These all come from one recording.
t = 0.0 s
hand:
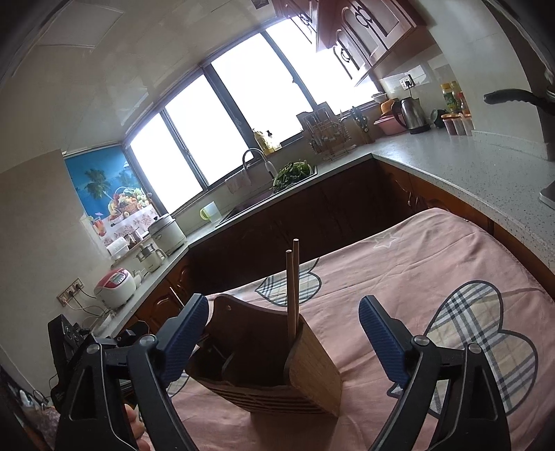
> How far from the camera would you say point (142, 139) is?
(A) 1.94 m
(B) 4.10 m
(A) 1.94 m
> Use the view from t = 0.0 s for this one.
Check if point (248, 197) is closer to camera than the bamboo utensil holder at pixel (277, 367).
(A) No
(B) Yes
(A) No
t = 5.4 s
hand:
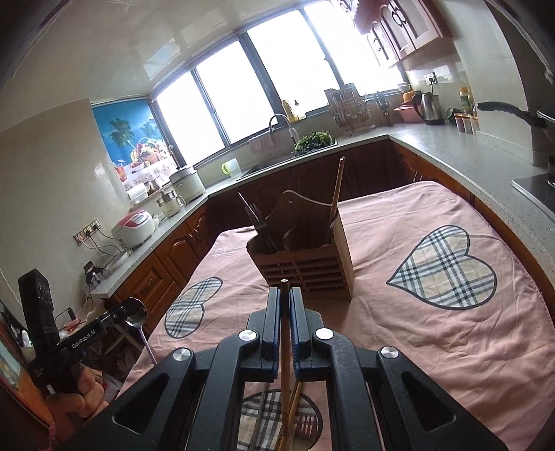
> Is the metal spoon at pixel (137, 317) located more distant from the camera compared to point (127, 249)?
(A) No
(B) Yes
(A) No
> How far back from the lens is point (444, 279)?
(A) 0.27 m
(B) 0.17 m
(A) 0.27 m
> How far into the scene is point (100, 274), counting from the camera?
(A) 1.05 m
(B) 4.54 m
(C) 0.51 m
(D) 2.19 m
(A) 1.05 m
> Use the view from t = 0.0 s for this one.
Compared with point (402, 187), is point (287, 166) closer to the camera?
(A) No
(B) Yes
(A) No
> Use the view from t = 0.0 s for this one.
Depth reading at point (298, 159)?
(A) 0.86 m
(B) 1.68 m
(B) 1.68 m
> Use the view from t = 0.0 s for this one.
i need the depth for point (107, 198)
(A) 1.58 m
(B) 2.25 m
(A) 1.58 m
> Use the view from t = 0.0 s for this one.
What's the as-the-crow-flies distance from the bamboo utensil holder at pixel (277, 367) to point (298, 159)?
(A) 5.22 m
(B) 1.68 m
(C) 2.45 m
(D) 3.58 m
(B) 1.68 m
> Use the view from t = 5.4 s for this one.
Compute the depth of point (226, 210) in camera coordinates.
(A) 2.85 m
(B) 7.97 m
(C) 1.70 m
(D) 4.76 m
(C) 1.70 m
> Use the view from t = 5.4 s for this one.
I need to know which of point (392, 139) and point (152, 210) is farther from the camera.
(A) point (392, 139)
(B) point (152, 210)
(B) point (152, 210)
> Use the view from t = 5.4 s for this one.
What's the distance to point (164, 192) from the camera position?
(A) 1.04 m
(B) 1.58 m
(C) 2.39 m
(B) 1.58 m
